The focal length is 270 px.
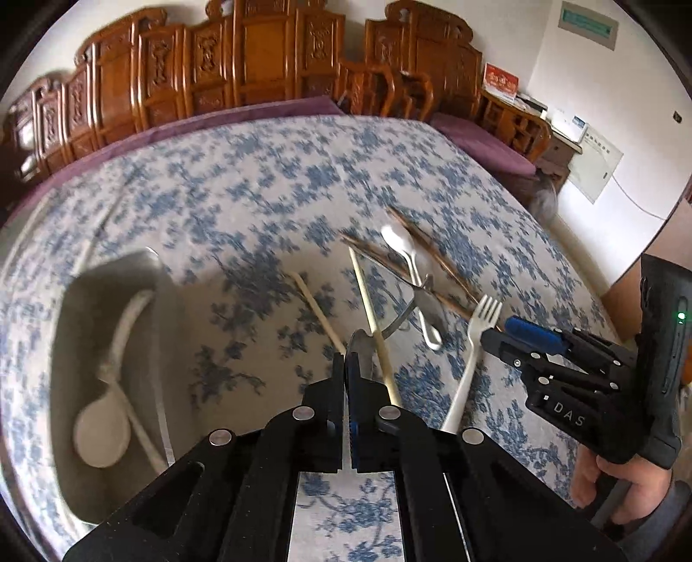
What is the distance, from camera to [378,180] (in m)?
0.36

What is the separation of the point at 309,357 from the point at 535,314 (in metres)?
0.26

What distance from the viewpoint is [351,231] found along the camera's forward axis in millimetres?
287

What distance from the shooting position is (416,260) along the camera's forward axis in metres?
0.27

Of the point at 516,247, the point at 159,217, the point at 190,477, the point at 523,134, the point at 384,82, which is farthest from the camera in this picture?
the point at 523,134

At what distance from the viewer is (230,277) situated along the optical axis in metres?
0.23

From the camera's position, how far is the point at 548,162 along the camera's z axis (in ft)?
3.35

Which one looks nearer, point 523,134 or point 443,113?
point 523,134

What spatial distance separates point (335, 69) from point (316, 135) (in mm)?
807

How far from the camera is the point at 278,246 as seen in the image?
0.26 meters

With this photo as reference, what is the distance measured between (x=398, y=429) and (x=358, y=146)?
18.46 inches

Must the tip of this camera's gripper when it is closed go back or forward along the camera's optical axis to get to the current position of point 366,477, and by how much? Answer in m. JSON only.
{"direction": "forward", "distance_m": 0.021}

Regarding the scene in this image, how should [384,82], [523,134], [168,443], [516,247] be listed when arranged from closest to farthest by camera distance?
[168,443]
[516,247]
[384,82]
[523,134]

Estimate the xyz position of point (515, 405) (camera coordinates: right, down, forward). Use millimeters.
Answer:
(153, 101, 189)

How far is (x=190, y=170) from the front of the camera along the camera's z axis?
34.1cm

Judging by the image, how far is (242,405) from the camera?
171mm

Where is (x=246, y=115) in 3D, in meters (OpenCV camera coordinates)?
(-0.371, -0.672, 0.783)

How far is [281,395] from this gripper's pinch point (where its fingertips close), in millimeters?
78

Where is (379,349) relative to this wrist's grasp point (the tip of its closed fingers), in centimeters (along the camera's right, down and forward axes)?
(2.8, 0.9, 7.7)

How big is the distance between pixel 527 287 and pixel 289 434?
1.055 feet

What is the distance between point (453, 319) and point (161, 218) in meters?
0.36

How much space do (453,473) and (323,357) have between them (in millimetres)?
149

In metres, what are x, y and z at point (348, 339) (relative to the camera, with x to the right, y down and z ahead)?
(0.002, 0.037, 0.213)

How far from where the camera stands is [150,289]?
0.20 metres

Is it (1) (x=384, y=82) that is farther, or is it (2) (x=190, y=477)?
(1) (x=384, y=82)

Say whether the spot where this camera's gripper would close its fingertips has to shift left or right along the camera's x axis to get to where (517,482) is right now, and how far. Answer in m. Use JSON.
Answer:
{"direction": "right", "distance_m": 0.045}

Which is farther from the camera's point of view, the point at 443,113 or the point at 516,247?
the point at 443,113
